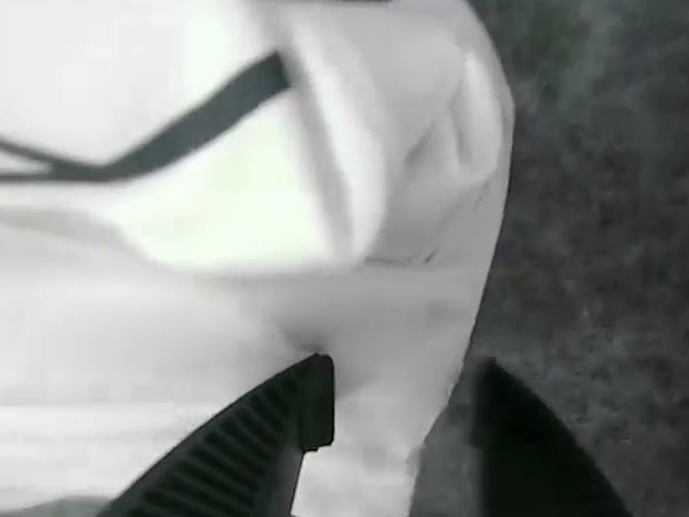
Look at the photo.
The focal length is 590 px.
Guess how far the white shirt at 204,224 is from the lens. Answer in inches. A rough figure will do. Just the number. 5
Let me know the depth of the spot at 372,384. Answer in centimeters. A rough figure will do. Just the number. 14
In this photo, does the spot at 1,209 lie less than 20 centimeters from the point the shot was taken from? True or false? true
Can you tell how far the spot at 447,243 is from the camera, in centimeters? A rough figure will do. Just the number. 13
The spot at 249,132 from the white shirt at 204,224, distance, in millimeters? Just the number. 21
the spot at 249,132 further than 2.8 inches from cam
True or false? true
